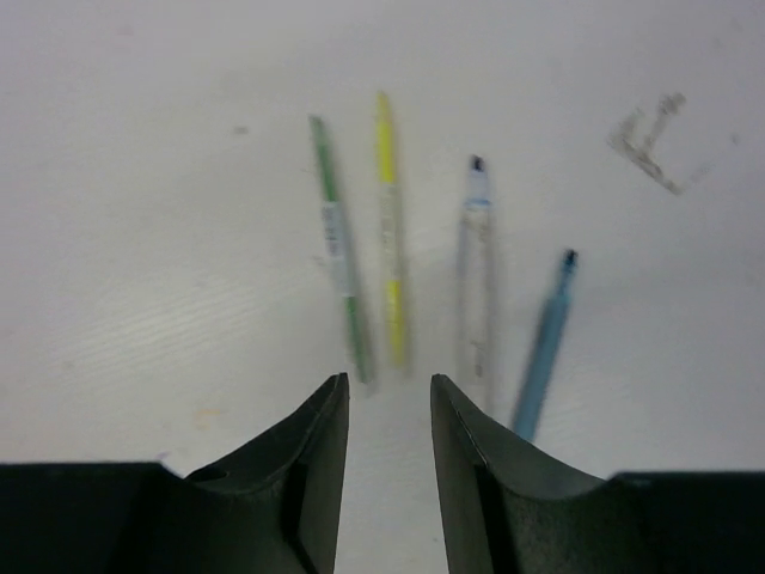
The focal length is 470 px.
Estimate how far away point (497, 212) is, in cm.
23.5
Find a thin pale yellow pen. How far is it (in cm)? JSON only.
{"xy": [386, 146], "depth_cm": 23.5}
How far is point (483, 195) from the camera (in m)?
0.234
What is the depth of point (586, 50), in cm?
22.9
